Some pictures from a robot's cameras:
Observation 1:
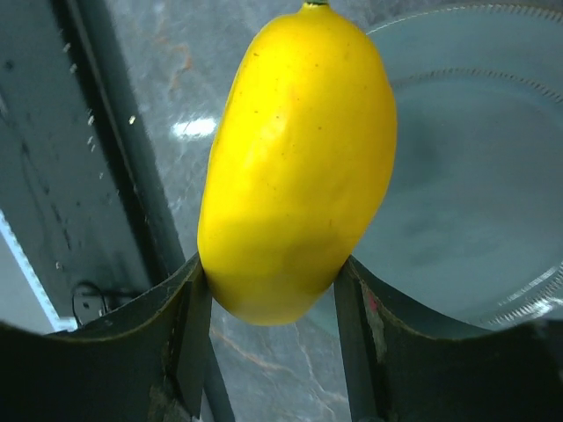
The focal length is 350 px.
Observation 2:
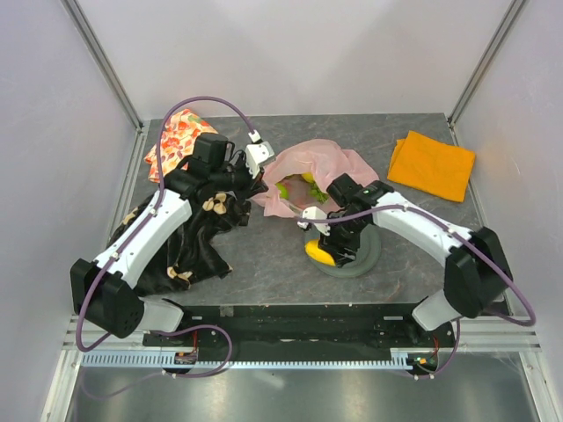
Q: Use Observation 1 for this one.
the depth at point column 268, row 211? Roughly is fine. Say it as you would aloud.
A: One hundred two millimetres
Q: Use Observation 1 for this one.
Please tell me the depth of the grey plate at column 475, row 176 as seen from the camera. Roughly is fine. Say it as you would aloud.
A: One hundred eighty-six millimetres
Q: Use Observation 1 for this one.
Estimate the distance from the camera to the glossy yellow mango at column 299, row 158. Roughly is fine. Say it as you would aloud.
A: Ninety-three millimetres
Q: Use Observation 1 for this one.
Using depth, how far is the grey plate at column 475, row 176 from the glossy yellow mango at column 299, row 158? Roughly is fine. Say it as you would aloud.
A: One hundred thirty-eight millimetres
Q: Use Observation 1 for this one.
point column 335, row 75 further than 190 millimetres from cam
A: No
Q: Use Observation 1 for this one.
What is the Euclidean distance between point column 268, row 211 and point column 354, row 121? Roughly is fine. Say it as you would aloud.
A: Thirty-five millimetres
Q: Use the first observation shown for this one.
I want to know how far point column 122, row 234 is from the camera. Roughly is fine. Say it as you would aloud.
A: Two hundred sixty-eight millimetres
